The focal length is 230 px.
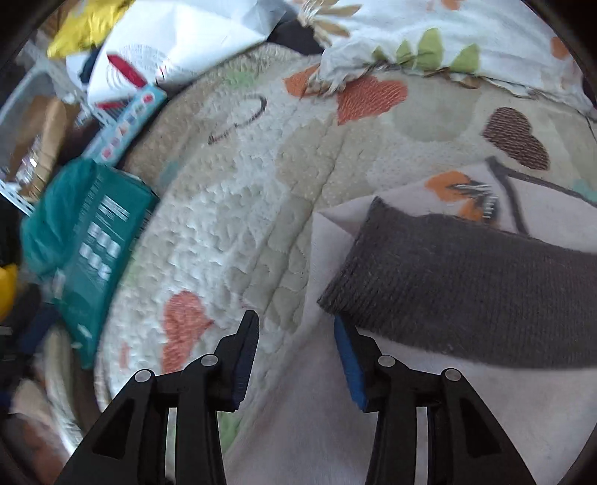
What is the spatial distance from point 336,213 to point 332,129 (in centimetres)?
10.9

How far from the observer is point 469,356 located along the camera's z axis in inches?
3.07

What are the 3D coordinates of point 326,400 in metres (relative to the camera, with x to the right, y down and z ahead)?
(0.018, 0.079, 0.109)

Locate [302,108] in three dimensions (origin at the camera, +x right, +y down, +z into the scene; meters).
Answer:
(0.009, -0.178, 0.233)

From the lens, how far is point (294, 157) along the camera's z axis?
202 mm

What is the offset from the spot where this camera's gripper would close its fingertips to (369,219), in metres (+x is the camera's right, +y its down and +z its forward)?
(0.044, -0.059, 0.001)

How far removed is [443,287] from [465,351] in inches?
1.39

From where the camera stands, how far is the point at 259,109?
0.28 m

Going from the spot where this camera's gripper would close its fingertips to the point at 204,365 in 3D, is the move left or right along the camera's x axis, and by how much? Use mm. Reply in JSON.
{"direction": "left", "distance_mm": 35}

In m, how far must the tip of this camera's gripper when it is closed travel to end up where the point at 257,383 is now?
0.06

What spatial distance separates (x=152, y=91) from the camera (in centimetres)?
31.7

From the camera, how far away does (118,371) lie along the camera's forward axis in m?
0.21

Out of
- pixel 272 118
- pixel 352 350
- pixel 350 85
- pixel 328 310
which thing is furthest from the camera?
pixel 272 118

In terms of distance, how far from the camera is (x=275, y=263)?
0.554 feet

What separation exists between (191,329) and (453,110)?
31.2cm

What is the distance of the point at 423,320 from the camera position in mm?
98

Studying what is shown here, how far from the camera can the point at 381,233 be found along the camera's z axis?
4.89 inches

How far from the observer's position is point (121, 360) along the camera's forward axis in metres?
0.21

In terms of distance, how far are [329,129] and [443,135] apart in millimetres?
109

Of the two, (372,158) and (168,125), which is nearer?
(372,158)

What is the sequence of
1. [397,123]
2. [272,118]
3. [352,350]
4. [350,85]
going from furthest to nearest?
[272,118]
[350,85]
[397,123]
[352,350]

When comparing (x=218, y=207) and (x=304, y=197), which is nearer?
(x=304, y=197)

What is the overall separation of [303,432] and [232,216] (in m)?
0.19

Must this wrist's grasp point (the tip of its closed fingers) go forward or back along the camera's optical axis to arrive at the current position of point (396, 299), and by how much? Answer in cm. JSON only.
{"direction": "back", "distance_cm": 2.2}

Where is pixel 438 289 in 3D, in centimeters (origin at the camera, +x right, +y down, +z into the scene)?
(7.3, 1.6, 9.9)

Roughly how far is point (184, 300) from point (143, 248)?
136 millimetres

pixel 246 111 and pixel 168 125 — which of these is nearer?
pixel 246 111
